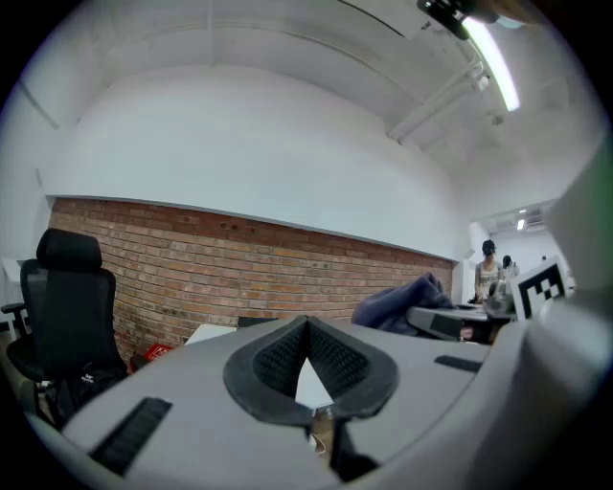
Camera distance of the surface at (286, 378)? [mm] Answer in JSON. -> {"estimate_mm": 77}
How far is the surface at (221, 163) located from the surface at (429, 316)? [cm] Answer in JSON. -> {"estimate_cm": 107.6}
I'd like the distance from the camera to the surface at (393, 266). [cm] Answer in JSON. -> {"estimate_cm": 127.7}
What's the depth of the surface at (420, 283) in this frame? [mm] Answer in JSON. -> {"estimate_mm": 150}
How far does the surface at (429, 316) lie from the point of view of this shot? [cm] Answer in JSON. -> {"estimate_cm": 12.6}
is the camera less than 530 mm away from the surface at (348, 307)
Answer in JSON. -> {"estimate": false}
